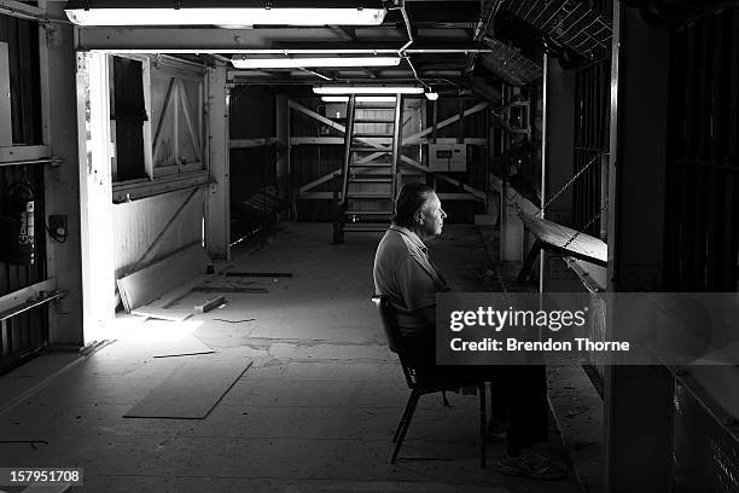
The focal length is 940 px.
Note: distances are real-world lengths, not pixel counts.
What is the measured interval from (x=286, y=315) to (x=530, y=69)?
3421 millimetres

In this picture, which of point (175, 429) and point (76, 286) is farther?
point (76, 286)

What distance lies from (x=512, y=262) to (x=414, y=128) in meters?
6.69

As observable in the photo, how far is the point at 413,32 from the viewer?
830 cm

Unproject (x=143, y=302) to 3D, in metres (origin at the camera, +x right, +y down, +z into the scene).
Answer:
(-2.35, 0.58, 9.76)

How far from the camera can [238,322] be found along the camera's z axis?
9.06 metres

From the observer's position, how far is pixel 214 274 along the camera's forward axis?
472 inches

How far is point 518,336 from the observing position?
24.1 ft

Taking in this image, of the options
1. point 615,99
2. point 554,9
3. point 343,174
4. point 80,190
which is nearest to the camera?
point 615,99

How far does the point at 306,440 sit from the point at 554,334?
3.33 m

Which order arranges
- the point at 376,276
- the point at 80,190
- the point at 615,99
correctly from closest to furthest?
the point at 615,99 < the point at 376,276 < the point at 80,190

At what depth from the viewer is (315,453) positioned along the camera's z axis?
5.30 metres

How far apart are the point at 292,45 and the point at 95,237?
247 cm

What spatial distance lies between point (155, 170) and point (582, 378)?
5795mm

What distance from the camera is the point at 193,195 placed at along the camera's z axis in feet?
40.6

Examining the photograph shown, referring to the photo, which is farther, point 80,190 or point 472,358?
point 80,190

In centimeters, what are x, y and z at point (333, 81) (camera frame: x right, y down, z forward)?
(-56, -261, 1489)

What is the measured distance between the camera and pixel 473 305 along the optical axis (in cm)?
844

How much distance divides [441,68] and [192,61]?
326 centimetres

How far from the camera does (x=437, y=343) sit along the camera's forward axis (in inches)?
197

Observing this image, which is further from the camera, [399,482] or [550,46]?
[550,46]

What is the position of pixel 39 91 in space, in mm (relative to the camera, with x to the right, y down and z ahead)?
(-2644, -1242, 7523)

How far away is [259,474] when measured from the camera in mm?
4984
